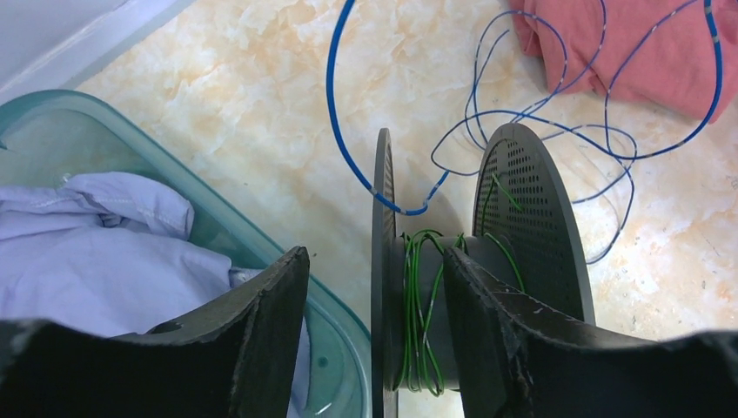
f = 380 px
### Point <678, 124> is how far from the camera in mm? No need to be exact. Reply in plain English.
310 millimeters.

### Would point <273, 336> be farther from the viewpoint than point <342, 105>? (Y/N)
N

### how far away is point <273, 336> from point <483, 103>
Use mm. No need to be exact. Reply in plain English.
Estimated: 288 millimeters.

